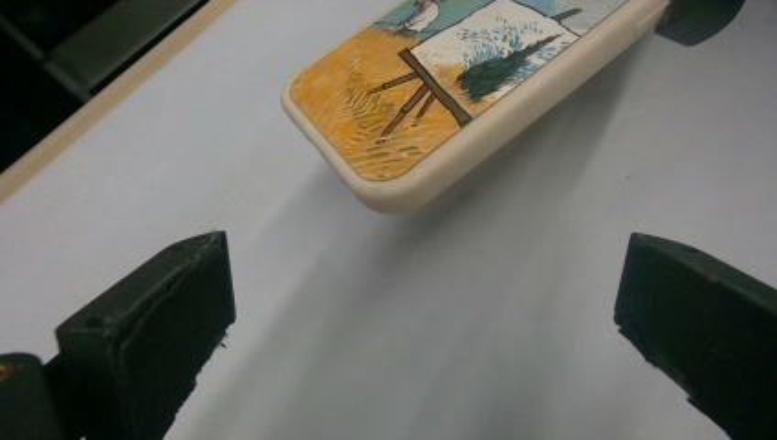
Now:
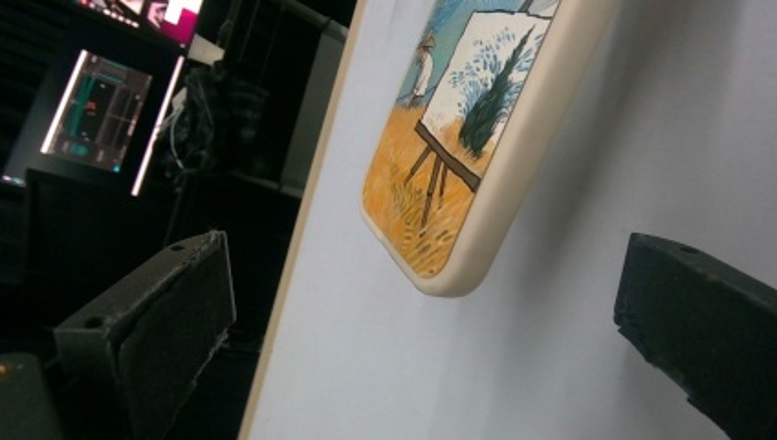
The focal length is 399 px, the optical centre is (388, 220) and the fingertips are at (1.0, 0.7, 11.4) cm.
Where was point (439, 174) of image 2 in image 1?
[423, 99]
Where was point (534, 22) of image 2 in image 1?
[563, 32]
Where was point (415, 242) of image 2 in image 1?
[366, 146]
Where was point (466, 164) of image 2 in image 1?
[459, 102]
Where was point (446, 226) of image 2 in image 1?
[416, 143]
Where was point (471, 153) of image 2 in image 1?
[469, 95]
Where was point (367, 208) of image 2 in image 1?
[296, 98]
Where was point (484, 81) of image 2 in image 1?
[500, 49]
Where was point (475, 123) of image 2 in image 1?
[480, 75]
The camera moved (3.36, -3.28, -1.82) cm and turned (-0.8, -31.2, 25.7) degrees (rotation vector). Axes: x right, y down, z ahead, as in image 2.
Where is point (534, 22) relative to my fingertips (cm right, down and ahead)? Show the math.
Same point in image 1: (563, 32)
Lens distortion: small
Without the rotation = (563, 32) rotated by (0.8, 31.2, -25.7) degrees = (758, -207)
Parallax in y = -207 - 22 = -229 px
Pixels from centre = -207 - 220 = -427 px
Depth = (focal length × move down - pixels from centre × move ahead) / parallax = (399 × (-3.28) - (-427) × (-1.82)) / (-229) = (-1308.72 - 777.14) / (-229) = -2085.86 / (-229) = 9.1 cm
Right of the camera = (x - centre x) × depth / focal length = (534 - 388) × 9.1 / 399 = 3.3 cm
Down from the camera = (y - centre y) × depth / focal length = (22 - 220) × 9.1 / 399 = -4.5 cm
Offset = (right, down, depth) - fingertips = (3.3, -4.5, 9.1) - (1.0, 0.7, 11.4) = (2.3, -5.2, -2.3) cm
If I closed now, would that point be between the fingertips? no
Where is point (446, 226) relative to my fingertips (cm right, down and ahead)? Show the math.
Same point in image 1: (416, 143)
Lens distortion: small
Without the rotation = (416, 143) rotated by (0.8, 31.2, -25.7) degrees = (611, 62)
Parallax in x = 611 - 446 = 165 px
Pixels from centre = 611 - 388 = 223 px
Depth = (focal length × move right - pixels from centre × move ahead) / parallax = (399 × 3.36 - 223 × (-1.82)) / 165 = (1340.64 - (-405.86)) / 165 = 1746.5 / 165 = 10.6 cm
Right of the camera = (x - centre x) × depth / focal length = (446 - 388) × 10.6 / 399 = 1.5 cm
Down from the camera = (y - centre y) × depth / focal length = (226 - 220) × 10.6 / 399 = 0.2 cm
Offset = (right, down, depth) - fingertips = (1.5, 0.2, 10.6) - (1.0, 0.7, 11.4) = (0.5, -0.5, -0.8) cm
If I closed now, would that point be between the fingertips? yes
